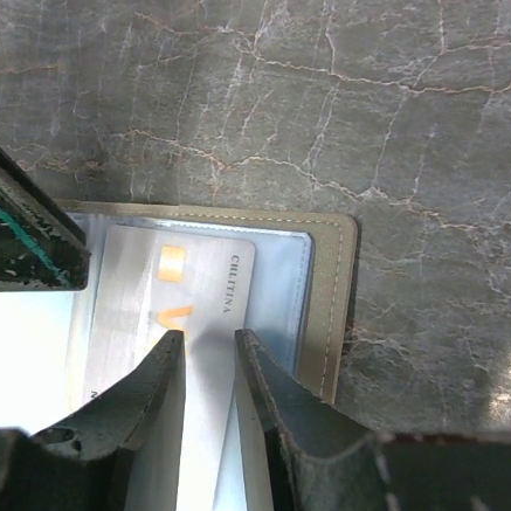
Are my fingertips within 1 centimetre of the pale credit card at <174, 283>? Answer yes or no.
No
